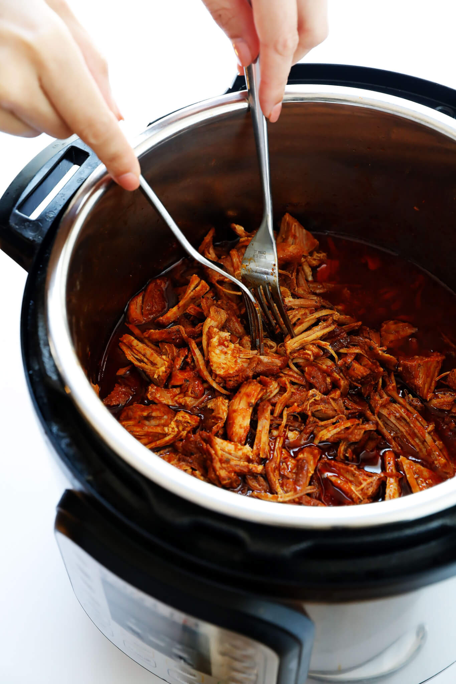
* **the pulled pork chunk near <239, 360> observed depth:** 42.6 cm.
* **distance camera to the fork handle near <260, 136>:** 42.6 cm.
